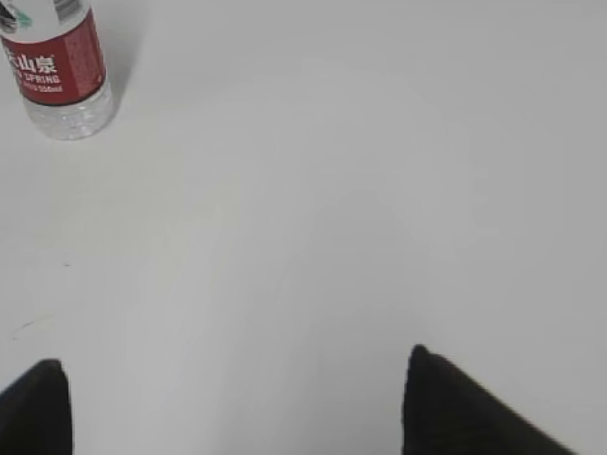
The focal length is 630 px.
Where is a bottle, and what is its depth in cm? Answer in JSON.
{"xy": [53, 57], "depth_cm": 41.1}
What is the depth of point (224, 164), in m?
0.454
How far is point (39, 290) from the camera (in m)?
0.396
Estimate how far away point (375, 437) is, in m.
0.337
